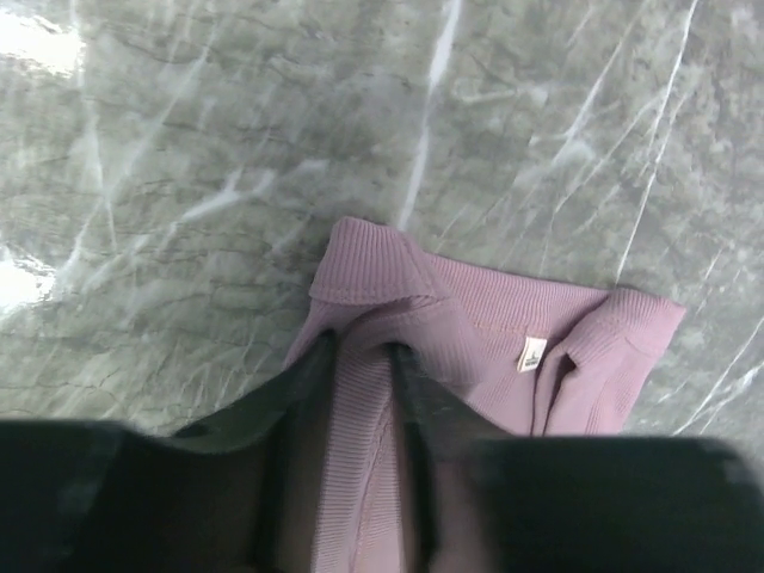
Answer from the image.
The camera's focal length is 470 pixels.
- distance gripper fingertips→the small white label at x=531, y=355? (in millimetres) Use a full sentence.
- The straight-line distance between the gripper tips and the small white label at x=531, y=355 is 79 mm.
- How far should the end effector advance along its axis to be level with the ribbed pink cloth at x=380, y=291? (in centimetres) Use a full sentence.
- Depth-wise, along the approach, the ribbed pink cloth at x=380, y=291 lies in front of the fingers by 0.9 cm.
